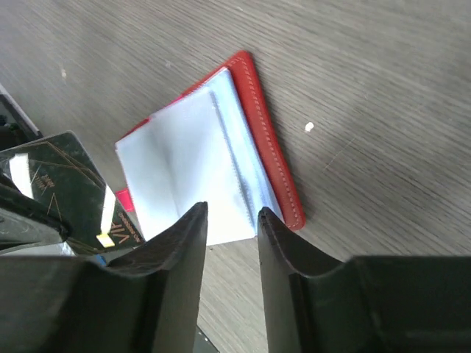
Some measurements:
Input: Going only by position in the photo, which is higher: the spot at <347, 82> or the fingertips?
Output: the spot at <347, 82>
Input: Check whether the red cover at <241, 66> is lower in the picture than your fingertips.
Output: no
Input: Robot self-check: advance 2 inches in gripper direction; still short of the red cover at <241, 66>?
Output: yes
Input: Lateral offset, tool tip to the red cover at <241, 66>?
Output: right by 0.2 inches
